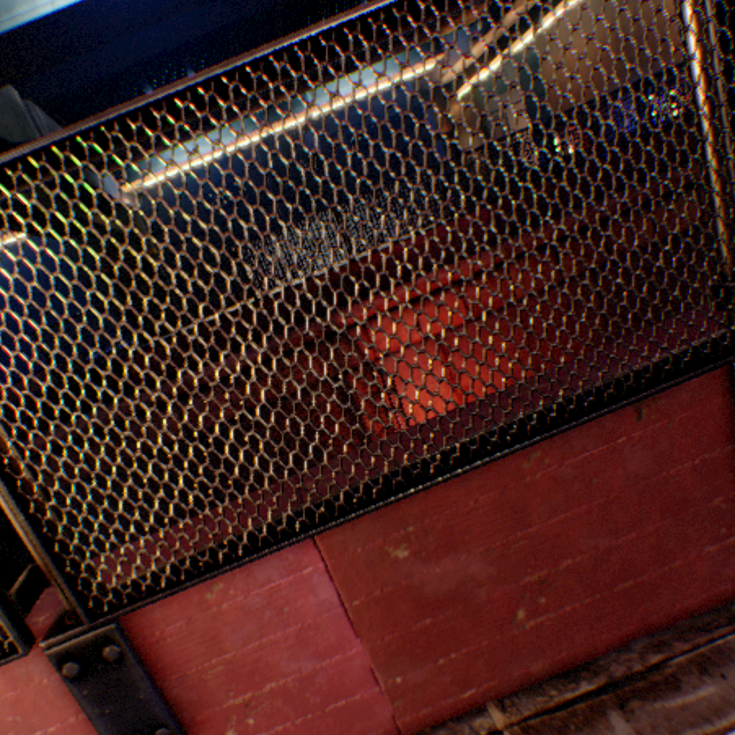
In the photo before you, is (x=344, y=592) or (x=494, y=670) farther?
(x=494, y=670)

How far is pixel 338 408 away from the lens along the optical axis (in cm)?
1267

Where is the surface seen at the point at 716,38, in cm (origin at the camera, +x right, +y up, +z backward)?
(85, 80, -148)

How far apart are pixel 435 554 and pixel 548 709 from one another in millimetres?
716

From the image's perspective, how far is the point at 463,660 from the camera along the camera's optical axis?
1899mm

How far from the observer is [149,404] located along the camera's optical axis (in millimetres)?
11433

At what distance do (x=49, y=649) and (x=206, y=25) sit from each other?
20920 millimetres

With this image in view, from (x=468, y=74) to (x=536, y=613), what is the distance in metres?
32.5

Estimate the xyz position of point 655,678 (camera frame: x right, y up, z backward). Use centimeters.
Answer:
(100, -110, -188)

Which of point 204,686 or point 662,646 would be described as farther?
point 662,646

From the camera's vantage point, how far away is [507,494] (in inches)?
71.1

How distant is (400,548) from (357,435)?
11.2 m

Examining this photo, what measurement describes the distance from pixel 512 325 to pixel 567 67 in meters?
34.5

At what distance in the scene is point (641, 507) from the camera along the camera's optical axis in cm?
193

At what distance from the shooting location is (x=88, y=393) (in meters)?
11.4

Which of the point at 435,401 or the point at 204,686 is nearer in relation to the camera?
the point at 204,686

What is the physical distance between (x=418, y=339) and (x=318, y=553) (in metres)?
11.2

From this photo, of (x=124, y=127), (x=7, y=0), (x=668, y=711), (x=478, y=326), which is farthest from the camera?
(x=7, y=0)

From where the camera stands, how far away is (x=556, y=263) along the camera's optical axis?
13.2 meters

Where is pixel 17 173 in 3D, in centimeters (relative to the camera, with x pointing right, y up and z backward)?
(-81, 44, -116)

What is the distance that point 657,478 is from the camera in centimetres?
192

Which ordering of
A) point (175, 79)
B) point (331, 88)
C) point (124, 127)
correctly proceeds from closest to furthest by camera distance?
point (124, 127)
point (175, 79)
point (331, 88)

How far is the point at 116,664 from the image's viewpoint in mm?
1521
